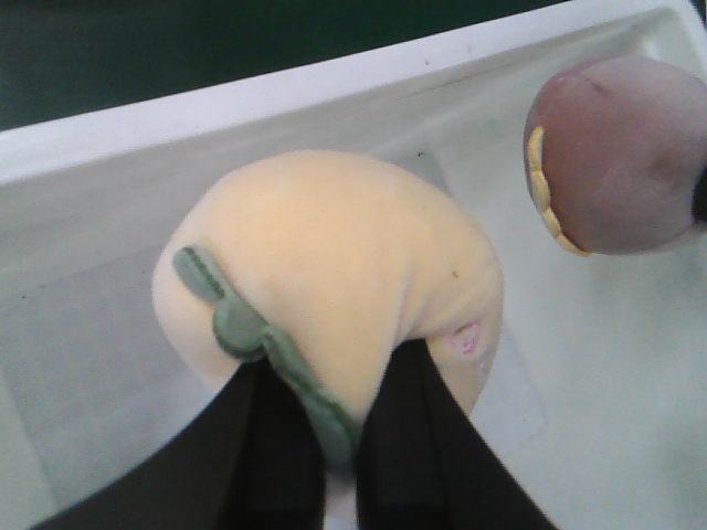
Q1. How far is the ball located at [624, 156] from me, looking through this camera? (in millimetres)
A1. Roughly 182 mm

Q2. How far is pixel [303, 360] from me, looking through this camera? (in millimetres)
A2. Roughly 89 mm

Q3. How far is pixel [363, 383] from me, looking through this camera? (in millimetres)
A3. Roughly 87 mm

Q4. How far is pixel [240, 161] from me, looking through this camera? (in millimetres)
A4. Roughly 192 mm

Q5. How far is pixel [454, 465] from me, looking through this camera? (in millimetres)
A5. Roughly 72 mm

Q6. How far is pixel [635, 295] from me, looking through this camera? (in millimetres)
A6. Roughly 332 mm

